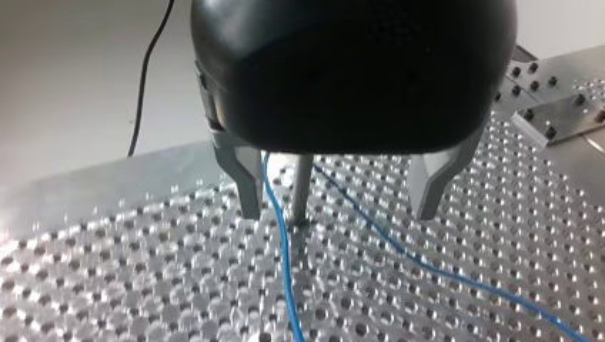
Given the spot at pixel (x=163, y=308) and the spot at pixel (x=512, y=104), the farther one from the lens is the spot at pixel (x=512, y=104).
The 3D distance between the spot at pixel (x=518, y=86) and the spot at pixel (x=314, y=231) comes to 12.8 in.
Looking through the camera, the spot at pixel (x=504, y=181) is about 15.6 in away.
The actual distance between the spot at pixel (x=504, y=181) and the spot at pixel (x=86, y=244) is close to 13.8 in.
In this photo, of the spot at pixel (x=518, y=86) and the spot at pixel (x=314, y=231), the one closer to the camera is the spot at pixel (x=314, y=231).
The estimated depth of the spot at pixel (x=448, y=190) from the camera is 15.0 in.
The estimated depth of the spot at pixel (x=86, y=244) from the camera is 12.3 in.
